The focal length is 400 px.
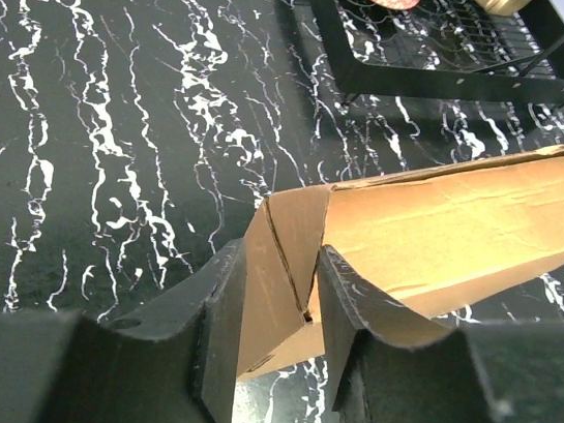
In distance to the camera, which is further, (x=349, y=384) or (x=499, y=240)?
(x=499, y=240)

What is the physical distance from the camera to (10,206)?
0.332 m

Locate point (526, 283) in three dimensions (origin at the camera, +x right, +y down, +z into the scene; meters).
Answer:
(0.276, 0.082, 0.450)

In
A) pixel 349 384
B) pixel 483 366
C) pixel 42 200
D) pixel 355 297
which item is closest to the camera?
pixel 483 366

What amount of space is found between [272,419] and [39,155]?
29.9cm

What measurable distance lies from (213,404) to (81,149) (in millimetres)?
350

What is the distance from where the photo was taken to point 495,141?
54.0 centimetres

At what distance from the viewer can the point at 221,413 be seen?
91 mm

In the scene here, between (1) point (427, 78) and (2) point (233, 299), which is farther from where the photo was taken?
(1) point (427, 78)

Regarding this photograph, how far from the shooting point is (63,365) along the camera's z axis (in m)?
0.033

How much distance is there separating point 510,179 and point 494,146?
33.6 centimetres

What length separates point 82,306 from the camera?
31.6cm

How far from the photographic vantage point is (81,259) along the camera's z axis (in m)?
0.330

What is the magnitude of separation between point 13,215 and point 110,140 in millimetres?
104

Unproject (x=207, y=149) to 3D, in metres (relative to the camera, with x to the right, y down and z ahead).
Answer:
(-0.075, -0.063, 0.408)

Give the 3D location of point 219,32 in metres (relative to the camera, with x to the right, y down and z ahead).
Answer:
(-0.075, -0.217, 0.482)

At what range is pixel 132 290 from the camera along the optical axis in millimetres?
332

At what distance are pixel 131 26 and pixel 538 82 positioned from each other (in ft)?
1.690

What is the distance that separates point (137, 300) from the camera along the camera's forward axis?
0.329 meters

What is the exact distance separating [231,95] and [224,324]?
0.391 m

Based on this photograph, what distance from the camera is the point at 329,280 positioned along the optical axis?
109 millimetres

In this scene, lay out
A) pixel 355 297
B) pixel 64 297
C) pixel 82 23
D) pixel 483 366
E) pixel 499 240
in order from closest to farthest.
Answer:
1. pixel 483 366
2. pixel 355 297
3. pixel 499 240
4. pixel 64 297
5. pixel 82 23

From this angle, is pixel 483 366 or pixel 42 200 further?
pixel 42 200
